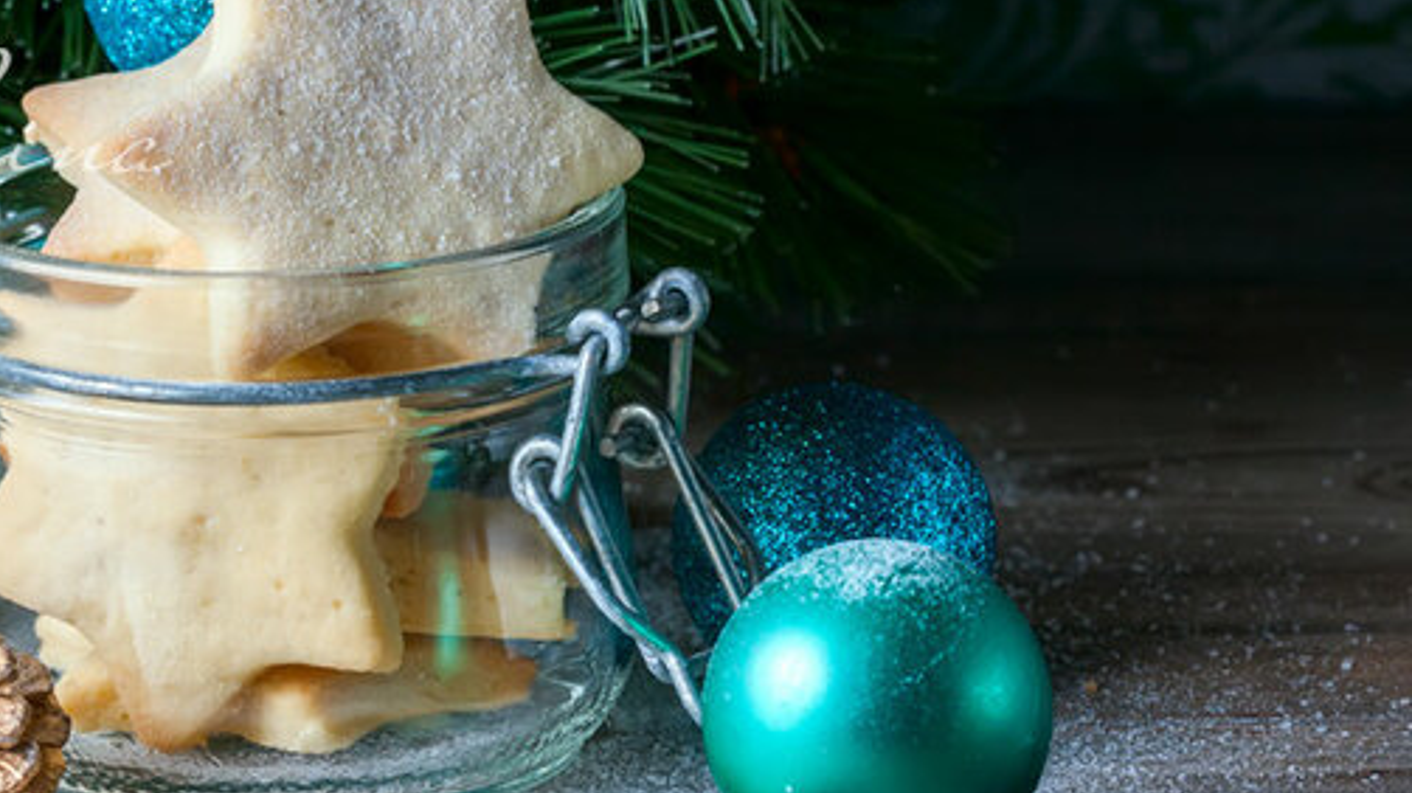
What is the distance between the camera and the teal glossy ornament at (873, 710)? (in cm) Number only. Answer: 51.7
